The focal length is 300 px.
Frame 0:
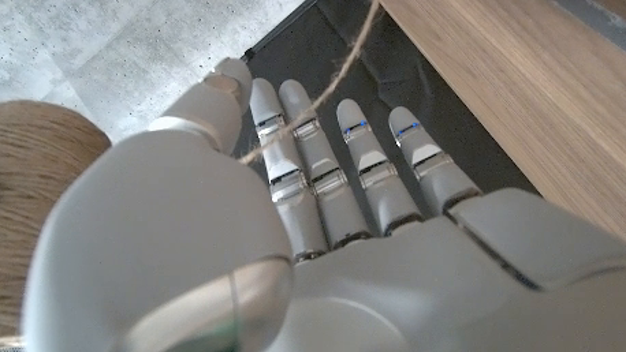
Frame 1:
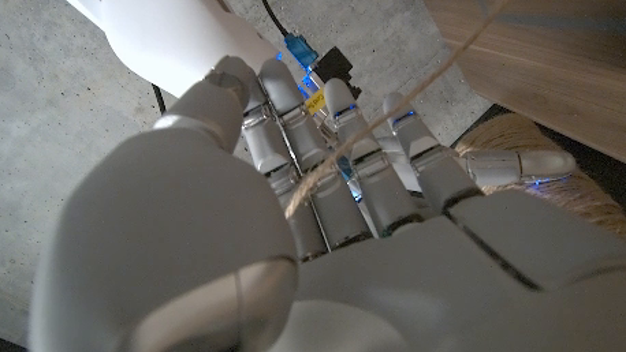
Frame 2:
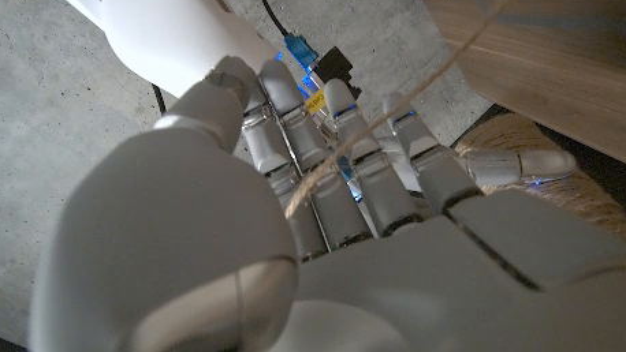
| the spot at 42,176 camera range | 78.3 cm |
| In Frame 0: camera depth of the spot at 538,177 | 38.2 cm |
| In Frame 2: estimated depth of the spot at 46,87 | 69.4 cm |
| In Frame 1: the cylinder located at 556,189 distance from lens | 18.0 cm |
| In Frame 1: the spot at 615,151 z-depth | 48.1 cm |
